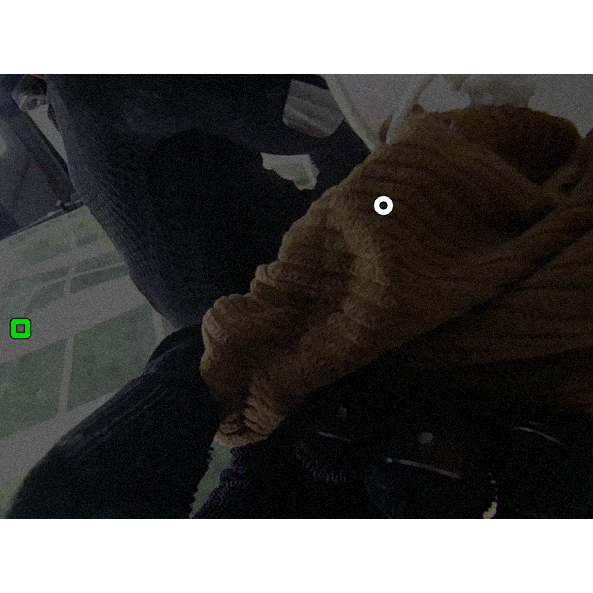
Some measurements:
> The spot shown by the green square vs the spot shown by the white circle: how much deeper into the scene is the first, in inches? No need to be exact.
30
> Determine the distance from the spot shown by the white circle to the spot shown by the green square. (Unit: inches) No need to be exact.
38
